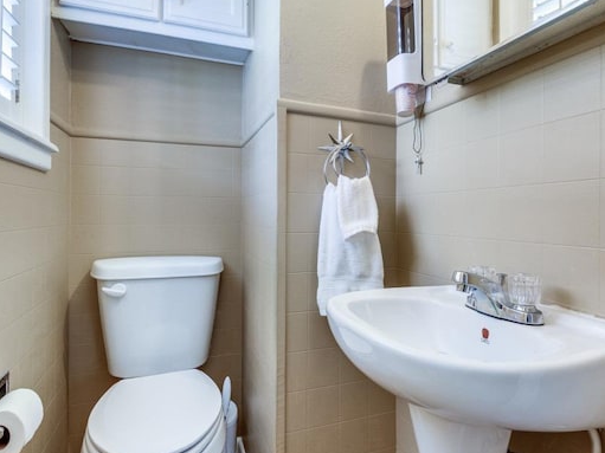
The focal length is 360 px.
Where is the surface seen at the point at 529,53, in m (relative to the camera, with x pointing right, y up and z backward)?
(0.48, 0.37, -0.72)

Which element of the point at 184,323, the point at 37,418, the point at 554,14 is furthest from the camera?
the point at 184,323

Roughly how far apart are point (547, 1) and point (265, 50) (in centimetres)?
80

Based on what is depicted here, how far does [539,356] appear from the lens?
58 cm

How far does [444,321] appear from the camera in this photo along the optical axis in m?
0.81

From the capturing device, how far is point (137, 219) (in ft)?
4.86

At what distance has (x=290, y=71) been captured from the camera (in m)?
1.04

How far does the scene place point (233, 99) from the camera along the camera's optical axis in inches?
61.5

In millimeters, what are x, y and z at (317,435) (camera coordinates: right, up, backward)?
(48, -628, -1094)

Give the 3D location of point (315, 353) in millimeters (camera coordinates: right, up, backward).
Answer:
(41, -381, -1091)

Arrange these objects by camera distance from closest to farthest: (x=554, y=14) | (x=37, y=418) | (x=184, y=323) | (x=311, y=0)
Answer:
(x=554, y=14) < (x=37, y=418) < (x=311, y=0) < (x=184, y=323)

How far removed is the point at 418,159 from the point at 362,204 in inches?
9.8

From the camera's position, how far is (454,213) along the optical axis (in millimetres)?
953

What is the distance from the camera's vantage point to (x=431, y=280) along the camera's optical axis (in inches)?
40.7

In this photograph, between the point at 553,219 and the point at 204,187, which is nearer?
the point at 553,219

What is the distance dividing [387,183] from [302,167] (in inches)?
12.0

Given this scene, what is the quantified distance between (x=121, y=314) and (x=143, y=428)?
423 mm

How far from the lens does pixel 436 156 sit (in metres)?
1.01

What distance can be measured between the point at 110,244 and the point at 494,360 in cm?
138

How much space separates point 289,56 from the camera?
40.8 inches

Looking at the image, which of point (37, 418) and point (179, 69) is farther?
point (179, 69)

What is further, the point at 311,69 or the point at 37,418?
the point at 311,69

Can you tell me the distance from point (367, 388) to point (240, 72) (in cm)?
136
